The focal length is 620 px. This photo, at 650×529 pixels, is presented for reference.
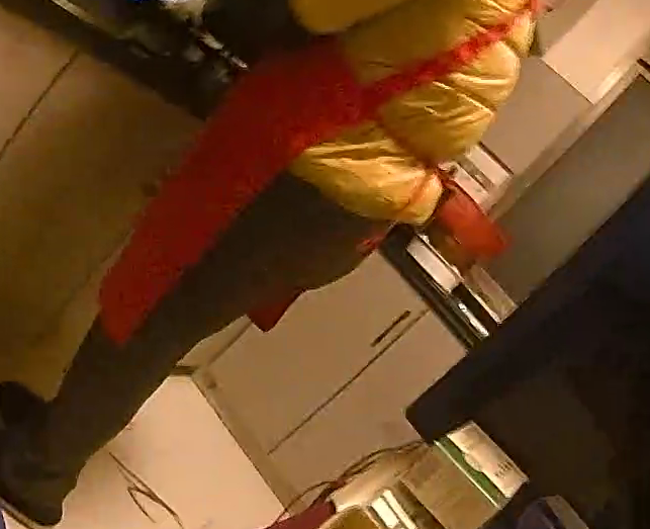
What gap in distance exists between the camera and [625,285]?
45.1cm

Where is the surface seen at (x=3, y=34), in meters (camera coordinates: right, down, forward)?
(-0.363, -0.274, 0.618)

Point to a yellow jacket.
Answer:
(411,26)

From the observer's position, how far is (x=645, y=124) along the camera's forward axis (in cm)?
147.8

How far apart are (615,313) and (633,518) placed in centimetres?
16.6

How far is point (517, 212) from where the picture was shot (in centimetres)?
155.2

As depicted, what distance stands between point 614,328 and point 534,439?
0.11m

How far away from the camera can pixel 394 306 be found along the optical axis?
1370 mm

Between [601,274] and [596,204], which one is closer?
[601,274]

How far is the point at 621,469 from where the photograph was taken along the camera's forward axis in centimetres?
44.0

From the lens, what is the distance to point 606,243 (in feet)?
1.48

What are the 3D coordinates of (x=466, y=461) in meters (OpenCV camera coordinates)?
(0.097, 0.130, 0.397)

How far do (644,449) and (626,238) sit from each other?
0.547 feet

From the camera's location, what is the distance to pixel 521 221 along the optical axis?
1.54m

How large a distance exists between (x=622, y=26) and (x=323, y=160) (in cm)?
136.9

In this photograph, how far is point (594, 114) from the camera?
4.960ft

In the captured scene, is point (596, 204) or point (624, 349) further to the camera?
point (596, 204)
